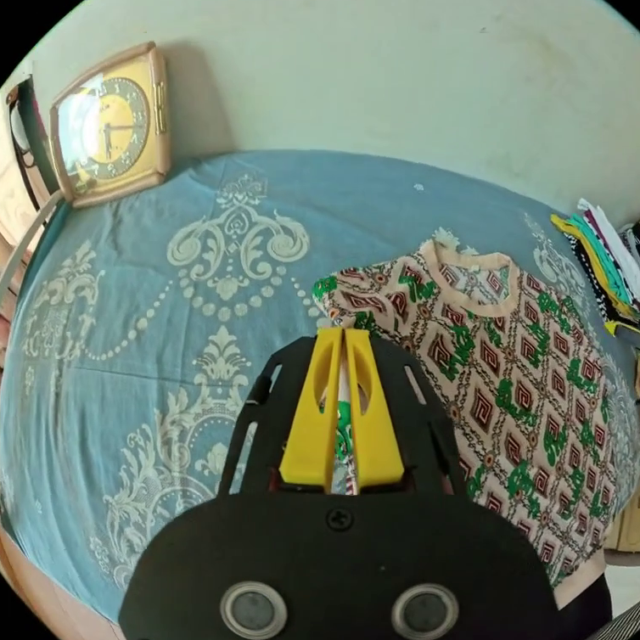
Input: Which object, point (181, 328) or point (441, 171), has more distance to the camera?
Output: point (441, 171)
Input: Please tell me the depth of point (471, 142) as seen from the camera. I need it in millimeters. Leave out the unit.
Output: 529
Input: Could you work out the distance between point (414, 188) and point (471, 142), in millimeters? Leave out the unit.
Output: 318
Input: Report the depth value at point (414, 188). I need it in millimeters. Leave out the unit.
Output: 524
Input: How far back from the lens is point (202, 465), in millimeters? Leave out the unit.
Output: 250
